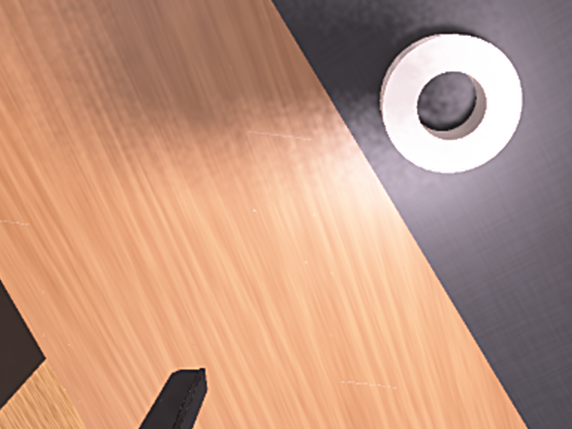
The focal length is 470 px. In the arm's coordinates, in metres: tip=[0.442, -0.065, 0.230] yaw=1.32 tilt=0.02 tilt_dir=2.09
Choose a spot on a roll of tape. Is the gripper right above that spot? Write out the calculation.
Roll of tape: at (480, 124)
Where the gripper would land: (372, 179)
Gap right in the image ≈ 0.048 m
Gap up in the image ≈ 0.033 m
Image right, in the arm's axes = (cos(yaw), sin(yaw)) = (cos(1.32), sin(1.32)) = (0.248, 0.969)
Image up, in the arm's axes = (-sin(yaw), cos(yaw)) = (-0.969, 0.248)
Move = gap right × image right + gap up × image up = 0.048 × (0.248, 0.969) + 0.033 × (-0.969, 0.248) = (-0.020, 0.055) m
Goal = tip + move = (0.442, -0.065) + (-0.020, 0.055) = (0.422, -0.010) m
Length of the move = √((-0.020)² + 0.055²) = 0.059 m
Lined up (within 0.02 m)? 0.059 ≥ 0.02, so no
